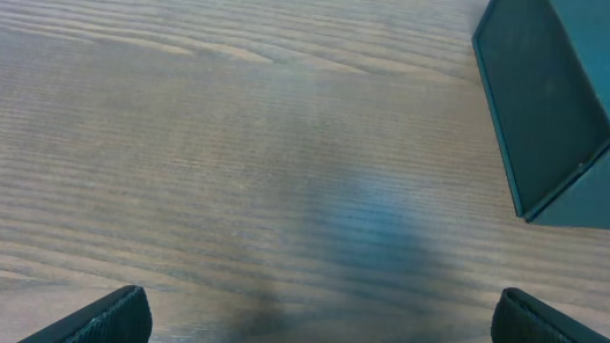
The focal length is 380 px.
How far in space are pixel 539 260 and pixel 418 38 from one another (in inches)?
7.94

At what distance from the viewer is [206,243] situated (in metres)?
0.208

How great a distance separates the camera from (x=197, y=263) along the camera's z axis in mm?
202

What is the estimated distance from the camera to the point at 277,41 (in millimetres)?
307

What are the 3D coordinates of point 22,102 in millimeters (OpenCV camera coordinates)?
(-189, -46, 258)

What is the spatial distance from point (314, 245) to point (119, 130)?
0.486 ft

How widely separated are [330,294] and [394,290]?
1.35 inches

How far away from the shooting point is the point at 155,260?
0.661ft

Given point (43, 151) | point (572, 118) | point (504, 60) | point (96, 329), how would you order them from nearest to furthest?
point (96, 329) < point (572, 118) < point (43, 151) < point (504, 60)

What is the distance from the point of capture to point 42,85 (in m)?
0.267

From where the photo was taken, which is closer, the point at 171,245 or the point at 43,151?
the point at 171,245

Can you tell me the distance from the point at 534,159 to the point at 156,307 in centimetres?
22.4

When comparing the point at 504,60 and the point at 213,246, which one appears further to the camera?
the point at 504,60

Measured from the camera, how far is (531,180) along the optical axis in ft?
0.711

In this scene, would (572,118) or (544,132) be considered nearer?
(572,118)

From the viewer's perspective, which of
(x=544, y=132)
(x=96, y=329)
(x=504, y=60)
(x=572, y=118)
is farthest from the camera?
(x=504, y=60)

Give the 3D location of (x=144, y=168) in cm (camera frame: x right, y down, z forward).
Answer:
(-9.8, -0.2, 23.3)

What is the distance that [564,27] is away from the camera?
0.651 ft

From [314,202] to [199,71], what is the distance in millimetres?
138

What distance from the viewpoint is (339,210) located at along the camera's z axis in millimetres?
223

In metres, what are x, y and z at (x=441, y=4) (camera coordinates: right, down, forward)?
(0.130, -0.159, 0.352)

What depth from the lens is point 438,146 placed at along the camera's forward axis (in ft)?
0.835

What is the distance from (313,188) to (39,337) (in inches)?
6.81
